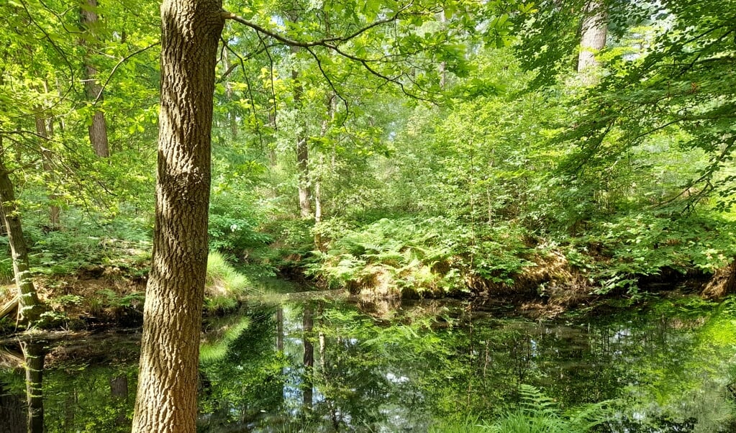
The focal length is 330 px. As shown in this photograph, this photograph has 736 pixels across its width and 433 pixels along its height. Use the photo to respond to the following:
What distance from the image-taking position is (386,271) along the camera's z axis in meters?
9.85

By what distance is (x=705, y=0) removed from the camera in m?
2.96

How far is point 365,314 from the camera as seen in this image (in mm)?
7938

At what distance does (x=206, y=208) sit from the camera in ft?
7.83

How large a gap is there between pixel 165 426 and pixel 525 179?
395 inches

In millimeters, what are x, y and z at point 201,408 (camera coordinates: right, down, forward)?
(-1912, 2205, 3764)

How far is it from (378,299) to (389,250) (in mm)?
1488

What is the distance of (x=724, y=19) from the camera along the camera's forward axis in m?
2.99

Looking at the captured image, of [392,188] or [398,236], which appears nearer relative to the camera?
[398,236]

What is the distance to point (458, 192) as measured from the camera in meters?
8.95

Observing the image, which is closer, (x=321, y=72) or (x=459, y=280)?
(x=321, y=72)

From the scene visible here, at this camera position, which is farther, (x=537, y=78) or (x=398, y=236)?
(x=398, y=236)

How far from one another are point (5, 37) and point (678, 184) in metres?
14.2

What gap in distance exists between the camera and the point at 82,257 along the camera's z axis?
264 inches

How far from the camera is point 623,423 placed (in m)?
3.20

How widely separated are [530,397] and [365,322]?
14.4 ft

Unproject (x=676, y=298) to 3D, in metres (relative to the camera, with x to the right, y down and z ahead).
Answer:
(7.42, 1.96, 7.87)

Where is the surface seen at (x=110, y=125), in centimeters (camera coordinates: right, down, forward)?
(-708, -250, 900)

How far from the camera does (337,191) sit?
519 inches

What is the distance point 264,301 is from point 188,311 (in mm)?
7886

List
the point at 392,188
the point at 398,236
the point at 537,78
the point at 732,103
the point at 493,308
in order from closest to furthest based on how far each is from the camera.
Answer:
the point at 732,103, the point at 537,78, the point at 493,308, the point at 398,236, the point at 392,188

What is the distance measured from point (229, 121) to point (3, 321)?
465 inches

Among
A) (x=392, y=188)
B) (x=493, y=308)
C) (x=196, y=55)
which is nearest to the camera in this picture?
(x=196, y=55)
